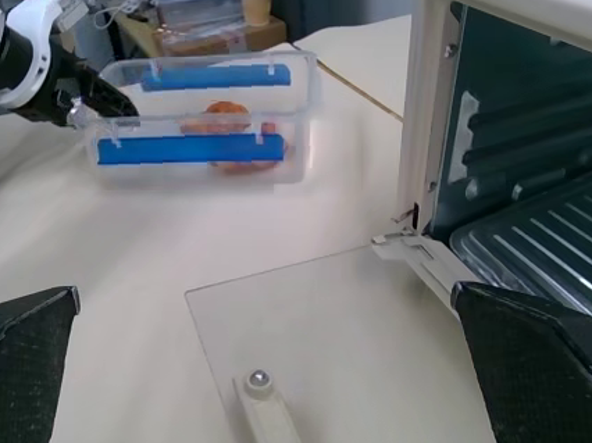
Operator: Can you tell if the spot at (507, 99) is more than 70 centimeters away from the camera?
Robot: No
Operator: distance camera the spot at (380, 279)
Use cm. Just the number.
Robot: 35.1
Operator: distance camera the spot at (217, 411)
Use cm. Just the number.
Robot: 27.6
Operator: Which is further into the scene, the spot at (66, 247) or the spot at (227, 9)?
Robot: spot at (227, 9)
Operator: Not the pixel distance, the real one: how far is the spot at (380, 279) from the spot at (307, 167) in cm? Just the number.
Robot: 14.9
